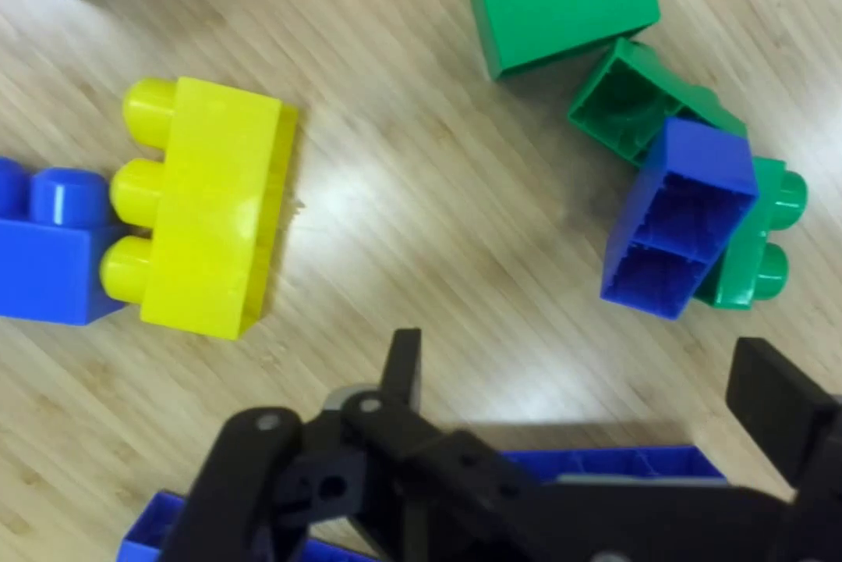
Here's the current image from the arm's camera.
**Question:** From the viewpoint of the camera, is the yellow studded plastic brick located at (205, 196) to the right or left of the long hollow blue plastic brick located at (645, 461)?
**Answer:** left

**Question:** In the camera view, which way is the hollow green brick located at (635, 94) from the yellow studded plastic brick located at (205, 196): left or right?
**Answer:** right

**Question:** Which direction in the image, down or up, should the yellow studded plastic brick located at (205, 196) be moved toward the long hollow blue plastic brick located at (645, 461)?
**Answer:** down

